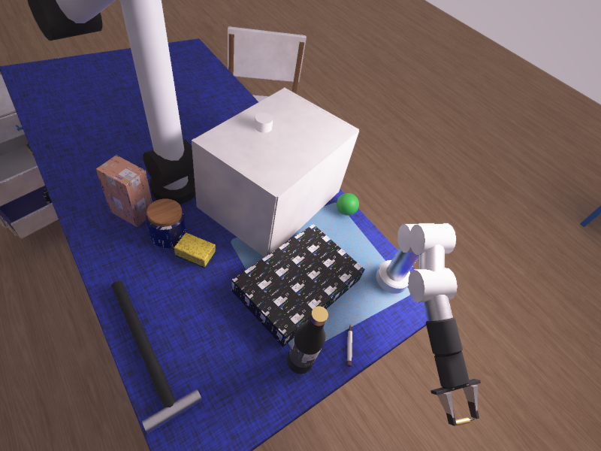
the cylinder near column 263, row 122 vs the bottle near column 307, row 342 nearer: bottle
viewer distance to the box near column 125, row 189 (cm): 91
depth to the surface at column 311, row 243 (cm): 100
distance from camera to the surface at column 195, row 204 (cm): 109
